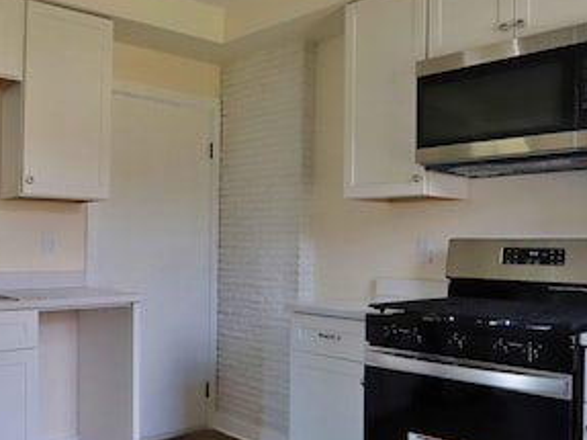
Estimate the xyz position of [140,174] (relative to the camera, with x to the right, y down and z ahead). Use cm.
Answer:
(-88, -25, 367)

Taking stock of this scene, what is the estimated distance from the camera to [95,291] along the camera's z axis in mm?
3037

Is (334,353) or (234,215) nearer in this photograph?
(334,353)

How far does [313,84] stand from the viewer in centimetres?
357

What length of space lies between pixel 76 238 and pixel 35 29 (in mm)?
1056

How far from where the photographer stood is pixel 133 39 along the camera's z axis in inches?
139

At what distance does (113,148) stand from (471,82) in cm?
200

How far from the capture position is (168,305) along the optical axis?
3772 millimetres

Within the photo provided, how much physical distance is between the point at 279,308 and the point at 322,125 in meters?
1.02

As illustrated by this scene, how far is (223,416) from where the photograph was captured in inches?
152

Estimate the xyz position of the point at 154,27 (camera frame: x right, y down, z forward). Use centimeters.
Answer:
(-72, -98, 334)

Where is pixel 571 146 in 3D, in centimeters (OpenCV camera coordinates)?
(90, -24, 218)

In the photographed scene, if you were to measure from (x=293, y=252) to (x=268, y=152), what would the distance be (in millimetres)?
606

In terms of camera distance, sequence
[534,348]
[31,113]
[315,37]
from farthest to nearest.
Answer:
1. [315,37]
2. [31,113]
3. [534,348]

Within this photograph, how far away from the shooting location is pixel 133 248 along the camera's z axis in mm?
3629

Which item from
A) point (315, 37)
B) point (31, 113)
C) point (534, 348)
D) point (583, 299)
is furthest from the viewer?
point (315, 37)

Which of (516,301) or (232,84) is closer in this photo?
(516,301)

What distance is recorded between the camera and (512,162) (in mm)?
2475

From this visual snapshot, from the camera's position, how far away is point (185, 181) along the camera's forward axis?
12.6 ft

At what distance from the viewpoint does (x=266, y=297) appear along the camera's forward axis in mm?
3638

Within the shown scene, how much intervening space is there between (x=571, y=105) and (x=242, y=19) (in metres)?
1.88

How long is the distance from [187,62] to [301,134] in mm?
919

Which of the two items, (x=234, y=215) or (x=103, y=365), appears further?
(x=234, y=215)
